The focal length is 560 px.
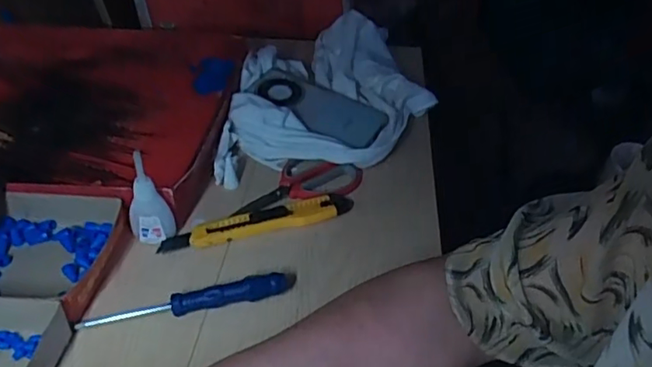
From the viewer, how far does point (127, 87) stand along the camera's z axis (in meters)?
0.699

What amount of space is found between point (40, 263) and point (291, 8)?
63.2 cm

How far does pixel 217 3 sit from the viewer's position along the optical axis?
1.002 meters

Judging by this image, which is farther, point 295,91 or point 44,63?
point 44,63

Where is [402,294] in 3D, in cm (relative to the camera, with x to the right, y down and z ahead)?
(5.0, 7.3, 36.3)

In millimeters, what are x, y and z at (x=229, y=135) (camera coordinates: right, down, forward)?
(-101, -51, 609)

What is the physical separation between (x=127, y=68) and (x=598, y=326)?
0.615m

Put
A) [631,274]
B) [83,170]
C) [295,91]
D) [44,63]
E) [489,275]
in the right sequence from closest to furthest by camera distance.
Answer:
[631,274], [489,275], [83,170], [295,91], [44,63]

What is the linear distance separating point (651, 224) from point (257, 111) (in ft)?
1.416

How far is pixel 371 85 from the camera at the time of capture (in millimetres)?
701

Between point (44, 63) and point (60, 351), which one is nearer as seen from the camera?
point (60, 351)

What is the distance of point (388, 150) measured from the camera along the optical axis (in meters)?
0.623

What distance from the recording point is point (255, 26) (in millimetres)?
1041

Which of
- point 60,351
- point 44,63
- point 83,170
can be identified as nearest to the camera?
point 60,351

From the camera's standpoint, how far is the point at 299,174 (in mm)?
594

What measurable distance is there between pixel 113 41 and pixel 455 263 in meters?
0.573

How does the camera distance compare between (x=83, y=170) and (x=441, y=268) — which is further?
(x=83, y=170)

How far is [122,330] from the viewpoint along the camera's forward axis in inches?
17.11

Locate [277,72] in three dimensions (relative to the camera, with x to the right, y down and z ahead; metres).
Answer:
(-0.058, -0.135, 0.690)

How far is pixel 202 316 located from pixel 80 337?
0.278ft

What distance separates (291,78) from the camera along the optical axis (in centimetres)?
68.4

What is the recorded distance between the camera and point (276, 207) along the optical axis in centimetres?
52.9

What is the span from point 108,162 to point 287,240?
0.711 feet
